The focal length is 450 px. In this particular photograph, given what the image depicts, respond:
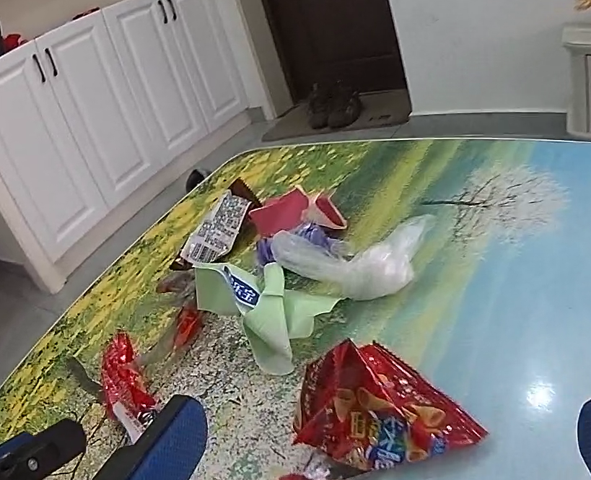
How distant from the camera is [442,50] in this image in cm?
139.3

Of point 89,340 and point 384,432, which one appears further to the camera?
point 89,340

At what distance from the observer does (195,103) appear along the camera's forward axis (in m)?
2.200

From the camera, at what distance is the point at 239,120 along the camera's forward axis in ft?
8.116

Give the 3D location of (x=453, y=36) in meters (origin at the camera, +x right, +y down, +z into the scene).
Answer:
(0.502, -0.708, 1.336)

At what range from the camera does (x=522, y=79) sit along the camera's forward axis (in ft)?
4.207

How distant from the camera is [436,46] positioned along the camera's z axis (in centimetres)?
139.6

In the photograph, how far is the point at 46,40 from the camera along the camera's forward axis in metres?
1.476

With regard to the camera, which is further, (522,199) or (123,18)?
(123,18)

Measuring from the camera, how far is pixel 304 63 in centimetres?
242.4

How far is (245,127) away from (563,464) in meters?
2.523

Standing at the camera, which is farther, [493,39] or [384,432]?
[493,39]

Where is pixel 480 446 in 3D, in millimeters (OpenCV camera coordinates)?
(82, 96, 176)

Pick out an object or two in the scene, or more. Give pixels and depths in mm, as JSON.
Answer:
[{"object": "desk", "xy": [545, 393], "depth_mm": 184}]

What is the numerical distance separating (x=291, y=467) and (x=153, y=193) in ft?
6.518

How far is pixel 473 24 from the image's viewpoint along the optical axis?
4.177 feet

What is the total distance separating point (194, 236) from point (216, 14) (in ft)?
7.319

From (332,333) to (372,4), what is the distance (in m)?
2.135
